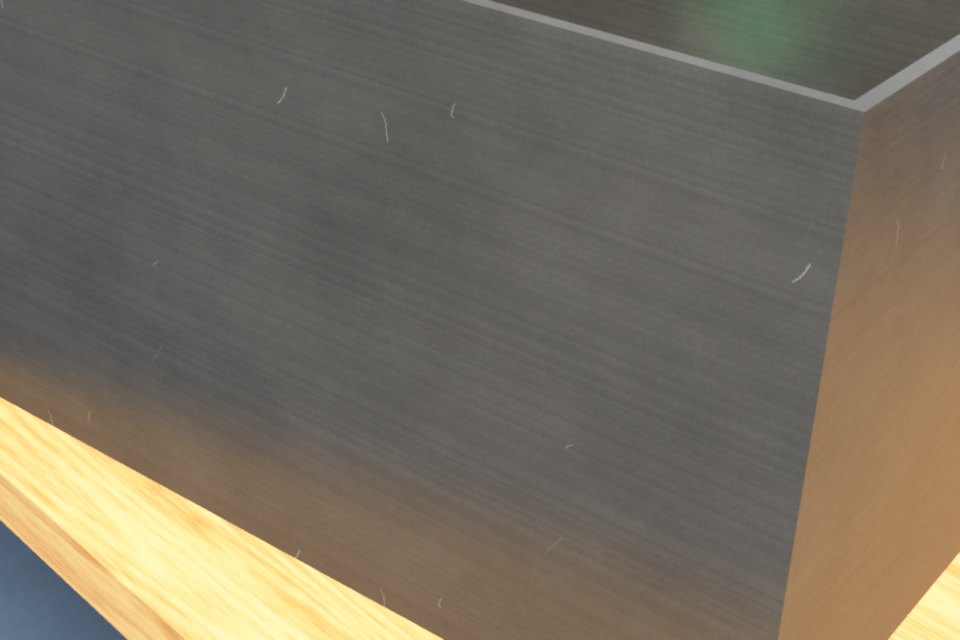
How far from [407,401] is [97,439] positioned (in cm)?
17.5

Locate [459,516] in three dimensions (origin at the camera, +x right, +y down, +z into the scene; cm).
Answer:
(-0.6, 6.2, 49.7)

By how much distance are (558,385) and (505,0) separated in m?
0.379

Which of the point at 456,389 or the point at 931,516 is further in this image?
the point at 931,516

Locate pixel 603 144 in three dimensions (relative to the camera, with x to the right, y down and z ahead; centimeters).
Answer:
(3.2, -4.5, 40.6)

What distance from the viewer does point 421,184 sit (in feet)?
1.482

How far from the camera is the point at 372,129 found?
0.455m

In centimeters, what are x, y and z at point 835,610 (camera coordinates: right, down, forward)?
(10.6, 8.7, 47.0)

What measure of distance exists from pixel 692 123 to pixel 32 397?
344mm

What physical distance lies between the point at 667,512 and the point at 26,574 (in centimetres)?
154.1

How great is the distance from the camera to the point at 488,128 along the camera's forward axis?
42.8 cm

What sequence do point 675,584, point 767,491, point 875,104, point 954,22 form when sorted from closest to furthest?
point 875,104 → point 767,491 → point 675,584 → point 954,22

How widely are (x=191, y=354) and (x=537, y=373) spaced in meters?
0.154

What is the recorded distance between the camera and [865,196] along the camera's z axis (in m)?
0.375

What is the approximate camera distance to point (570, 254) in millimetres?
427

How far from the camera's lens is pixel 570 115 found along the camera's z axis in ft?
1.342

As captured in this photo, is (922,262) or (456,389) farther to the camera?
(456,389)

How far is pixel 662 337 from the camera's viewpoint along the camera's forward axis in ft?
1.373

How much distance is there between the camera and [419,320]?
1.554 ft

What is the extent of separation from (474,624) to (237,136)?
0.571ft

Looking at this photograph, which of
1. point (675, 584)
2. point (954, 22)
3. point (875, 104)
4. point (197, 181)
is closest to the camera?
point (875, 104)

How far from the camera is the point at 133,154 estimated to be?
529mm
